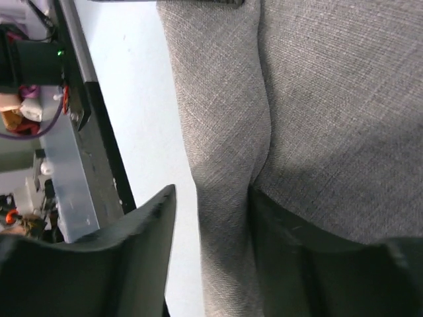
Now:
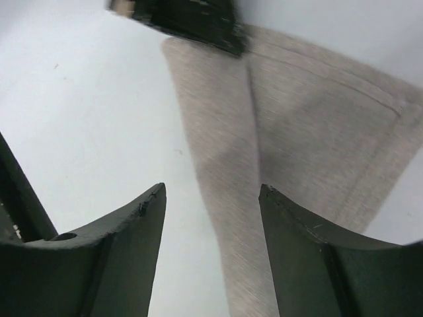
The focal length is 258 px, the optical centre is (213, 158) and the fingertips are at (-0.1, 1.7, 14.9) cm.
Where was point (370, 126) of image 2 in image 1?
out of view
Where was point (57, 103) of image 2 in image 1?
[126, 75]
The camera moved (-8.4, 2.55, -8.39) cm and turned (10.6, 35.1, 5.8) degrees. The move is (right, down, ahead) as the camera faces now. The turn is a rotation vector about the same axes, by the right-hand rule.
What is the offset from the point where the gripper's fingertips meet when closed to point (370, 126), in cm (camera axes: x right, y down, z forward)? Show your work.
In image 1: out of view, so can't triangulate
Estimated depth ≈ 20.5 cm
Right of the camera ≈ 12.7 cm
Down from the camera ≈ -2.5 cm
From the fingertips = (right, down, depth) − fingertips = (12.7, -2.5, 20.5) − (-0.1, 1.7, 14.9) = (12.8, -4.2, 5.6) cm
Between the fingers? no
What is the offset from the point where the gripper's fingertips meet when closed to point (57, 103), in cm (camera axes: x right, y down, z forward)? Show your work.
In image 1: (126, 75)
Lens distortion: small
Corrected for the turn = (126, 75) rotated by (-10.6, -35.1, -5.8) degrees = (-136, 119)
Parallax in x = -136 − 57 = -193 px
Pixels from centre = -136 − 213 = -349 px
Depth = (focal length × move right − pixels from centre × move ahead) / parallax = (258 × (-8.4) − (-349) × (-8.39)) / (-193) = (-2167.2 − 2928.11) / (-193) = -5095.31 / (-193) = 26.4 cm
Right of the camera ≈ -16.1 cm
Down from the camera ≈ -5.7 cm
From the fingertips = (right, down, depth) − fingertips = (-16.1, -5.7, 26.4) − (-0.1, 1.7, 14.9) = (-16.0, -7.4, 11.5) cm
Between the fingers? no
